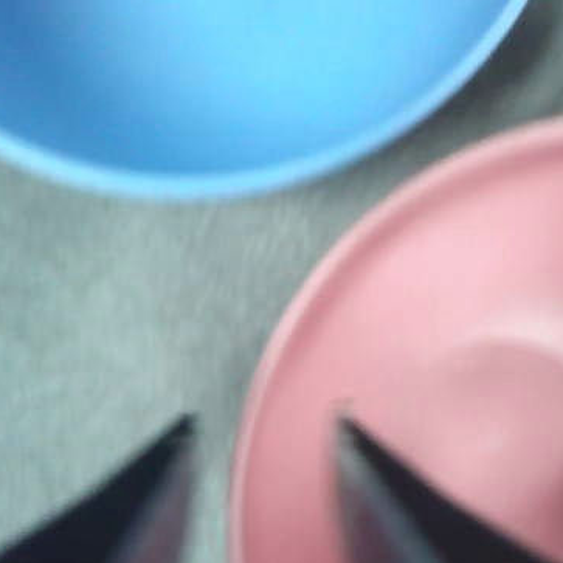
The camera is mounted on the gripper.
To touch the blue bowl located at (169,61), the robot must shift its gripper 26 mm left, 63 mm up and 90 mm forward.
